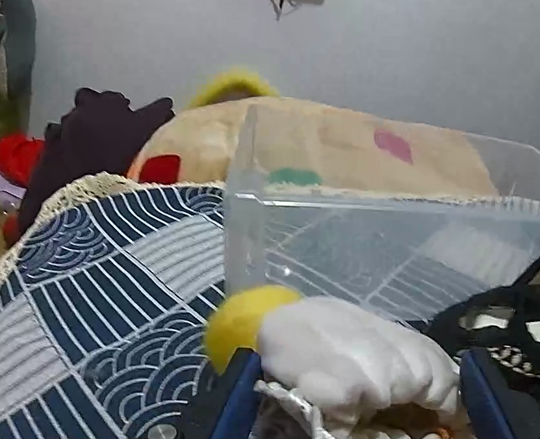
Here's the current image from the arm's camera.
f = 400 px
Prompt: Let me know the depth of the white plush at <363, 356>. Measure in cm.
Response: About 10.0 centimetres.

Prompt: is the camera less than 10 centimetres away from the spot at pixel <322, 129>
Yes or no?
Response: No.

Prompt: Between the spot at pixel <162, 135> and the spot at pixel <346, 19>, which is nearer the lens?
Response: The spot at pixel <162, 135>.

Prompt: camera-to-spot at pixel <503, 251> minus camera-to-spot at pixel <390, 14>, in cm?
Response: About -115.8 centimetres.

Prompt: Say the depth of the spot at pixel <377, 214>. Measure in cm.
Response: About 16.7 centimetres.

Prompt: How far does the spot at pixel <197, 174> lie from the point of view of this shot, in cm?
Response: About 62.3 centimetres.

